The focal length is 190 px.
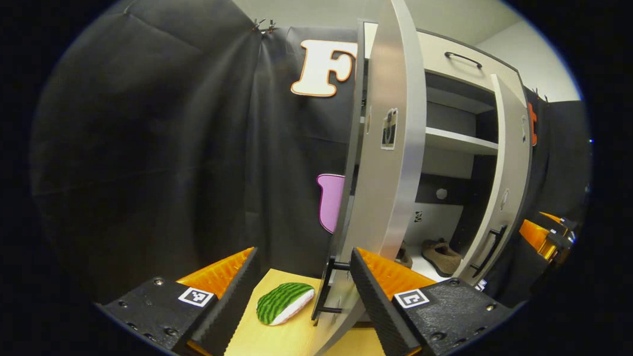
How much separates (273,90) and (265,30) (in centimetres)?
39.3

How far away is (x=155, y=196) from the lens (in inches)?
12.14

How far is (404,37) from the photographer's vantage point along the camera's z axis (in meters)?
0.096

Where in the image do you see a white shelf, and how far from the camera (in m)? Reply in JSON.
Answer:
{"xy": [456, 141], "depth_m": 0.363}

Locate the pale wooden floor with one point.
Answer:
(278, 349)

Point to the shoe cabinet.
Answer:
(464,70)

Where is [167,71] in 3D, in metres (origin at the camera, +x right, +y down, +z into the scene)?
(-0.335, -0.269, 0.263)

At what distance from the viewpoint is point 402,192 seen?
0.115m

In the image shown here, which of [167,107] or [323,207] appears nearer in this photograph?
[167,107]

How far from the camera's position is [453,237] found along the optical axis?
1.960ft

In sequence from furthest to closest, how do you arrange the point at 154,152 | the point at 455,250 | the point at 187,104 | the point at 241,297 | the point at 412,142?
1. the point at 455,250
2. the point at 187,104
3. the point at 154,152
4. the point at 412,142
5. the point at 241,297

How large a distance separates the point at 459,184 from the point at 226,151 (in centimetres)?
84.4

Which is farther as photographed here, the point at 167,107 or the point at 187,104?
the point at 187,104

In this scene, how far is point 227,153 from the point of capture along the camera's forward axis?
0.565 metres

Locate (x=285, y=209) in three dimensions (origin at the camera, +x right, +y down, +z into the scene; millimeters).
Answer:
(-123, 144, 741)

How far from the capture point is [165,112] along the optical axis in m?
0.304

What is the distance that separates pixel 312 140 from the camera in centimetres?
67.7

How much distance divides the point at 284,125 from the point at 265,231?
0.496 metres

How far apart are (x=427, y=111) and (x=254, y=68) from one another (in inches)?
26.98

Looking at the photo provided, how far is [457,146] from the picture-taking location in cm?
44.1
